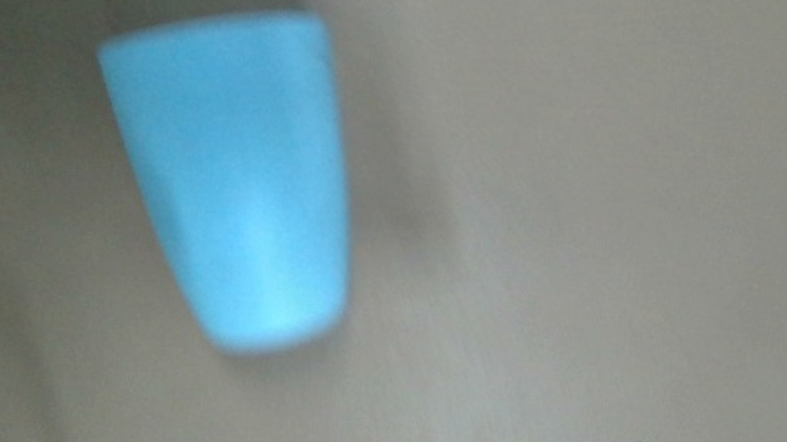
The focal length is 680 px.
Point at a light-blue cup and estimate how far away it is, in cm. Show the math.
Pixel: (224, 100)
Edges: (208, 20), (273, 347)
Span in pixels = √((273 − 208)² + (347 − 20)²) = 333 px
Actual span ≈ 10.8 cm
Depth = focal length × actual span ÷ span in pixels = 680 × 10.8 ÷ 333 = 22.1 cm
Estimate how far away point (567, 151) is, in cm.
28.6
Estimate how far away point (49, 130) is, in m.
0.250
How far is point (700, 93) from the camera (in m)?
0.294
